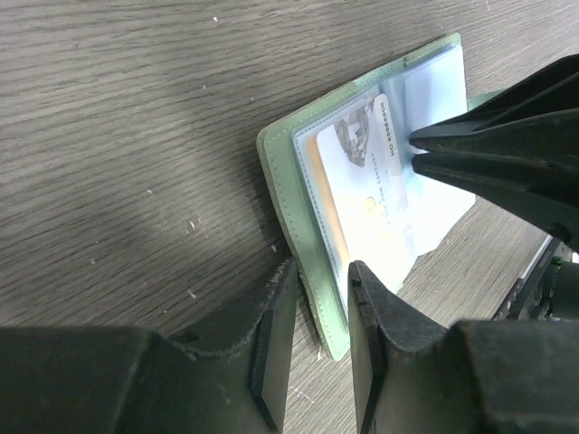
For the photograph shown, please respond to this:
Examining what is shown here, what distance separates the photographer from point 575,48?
40.1cm

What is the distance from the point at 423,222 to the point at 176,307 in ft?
0.449

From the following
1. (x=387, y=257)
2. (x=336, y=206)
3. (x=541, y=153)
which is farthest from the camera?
(x=387, y=257)

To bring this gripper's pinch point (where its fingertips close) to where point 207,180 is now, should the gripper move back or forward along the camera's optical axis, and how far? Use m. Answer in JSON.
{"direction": "back", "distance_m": 0.024}

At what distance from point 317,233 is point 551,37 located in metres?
0.347

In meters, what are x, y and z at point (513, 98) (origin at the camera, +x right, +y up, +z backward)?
(0.099, 0.053, -0.164)

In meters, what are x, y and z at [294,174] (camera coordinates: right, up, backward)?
(0.002, 0.015, -0.142)

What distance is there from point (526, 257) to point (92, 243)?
383 millimetres

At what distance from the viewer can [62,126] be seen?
0.098m

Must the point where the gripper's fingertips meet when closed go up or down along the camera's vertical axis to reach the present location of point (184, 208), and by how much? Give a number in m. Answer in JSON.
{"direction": "up", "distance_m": 0.021}

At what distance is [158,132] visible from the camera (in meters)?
0.114

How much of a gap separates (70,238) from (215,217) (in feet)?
0.135

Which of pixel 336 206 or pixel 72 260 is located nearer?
pixel 72 260

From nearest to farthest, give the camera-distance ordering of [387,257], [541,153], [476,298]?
[541,153] → [387,257] → [476,298]

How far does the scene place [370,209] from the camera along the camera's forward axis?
6.78 inches

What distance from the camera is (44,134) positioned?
0.096 m

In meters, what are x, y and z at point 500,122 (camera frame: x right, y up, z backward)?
(0.086, 0.039, -0.152)

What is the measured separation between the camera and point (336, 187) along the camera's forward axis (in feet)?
0.513

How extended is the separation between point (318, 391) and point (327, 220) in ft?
0.261

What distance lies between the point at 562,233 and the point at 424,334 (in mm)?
91

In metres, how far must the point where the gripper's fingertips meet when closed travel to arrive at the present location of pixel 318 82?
0.071

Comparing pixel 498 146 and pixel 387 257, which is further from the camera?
pixel 387 257

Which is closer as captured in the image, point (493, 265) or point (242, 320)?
point (242, 320)

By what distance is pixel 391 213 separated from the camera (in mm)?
183

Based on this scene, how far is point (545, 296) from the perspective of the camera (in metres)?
0.381

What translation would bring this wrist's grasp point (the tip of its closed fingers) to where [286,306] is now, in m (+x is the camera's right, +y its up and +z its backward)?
(-0.012, -0.008, 0.033)

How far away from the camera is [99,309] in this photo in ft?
0.357
